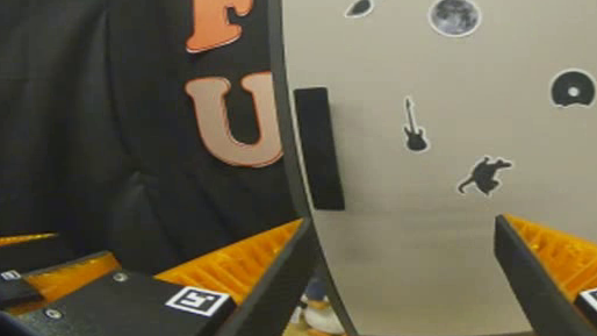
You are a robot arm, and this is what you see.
Question: In the actual world, the cabinet door at pixel (470, 107) is how far from the point at (431, 208) (mm)?
Answer: 127 millimetres

Question: In the actual world, the point at (92, 48) is how far from the point at (92, 5) (mm)?
Answer: 178 millimetres

Question: In the actual world, the point at (353, 111) is how far from the point at (175, 30) (mm)?
Answer: 926 millimetres

Question: In the actual world, the point at (201, 66) is how far from the point at (259, 49) (mm)?
Answer: 201 millimetres

Question: How far is the cabinet door at pixel (470, 107) from where the picture was taken (mm)?
Answer: 328 millimetres

Question: How far is the point at (259, 49) from where the picture was taken (mm)?
Answer: 1025 millimetres

Question: Give me the depth of the point at (353, 111). Report lengths in mm.
Answer: 378 millimetres

Question: For this image, determine the depth of the point at (201, 66). Report lengths in mm.
Answer: 1081 millimetres

